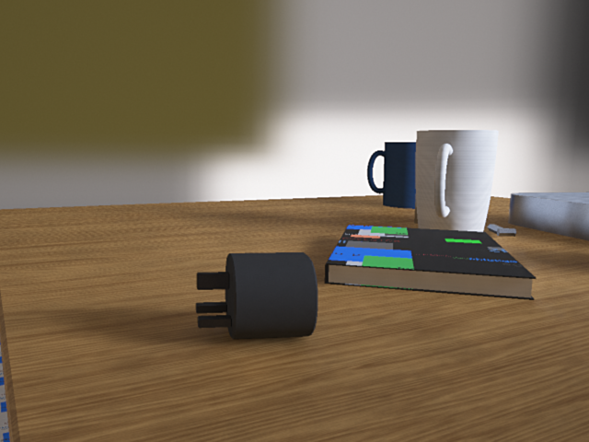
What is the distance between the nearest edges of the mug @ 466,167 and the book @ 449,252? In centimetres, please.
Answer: Around 3 centimeters.
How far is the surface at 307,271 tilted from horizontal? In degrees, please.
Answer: Around 42°.
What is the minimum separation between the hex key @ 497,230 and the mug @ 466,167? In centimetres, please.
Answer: Around 1 centimeter.
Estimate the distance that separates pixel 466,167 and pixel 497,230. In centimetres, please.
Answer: Around 9 centimeters.
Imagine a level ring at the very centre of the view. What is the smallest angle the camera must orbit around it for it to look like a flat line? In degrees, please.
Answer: Around 8°.
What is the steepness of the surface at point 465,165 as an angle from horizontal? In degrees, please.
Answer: Around 87°.
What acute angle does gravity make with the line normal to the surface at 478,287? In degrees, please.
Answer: Around 90°.
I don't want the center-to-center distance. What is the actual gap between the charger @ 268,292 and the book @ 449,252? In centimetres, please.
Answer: Around 8 centimeters.
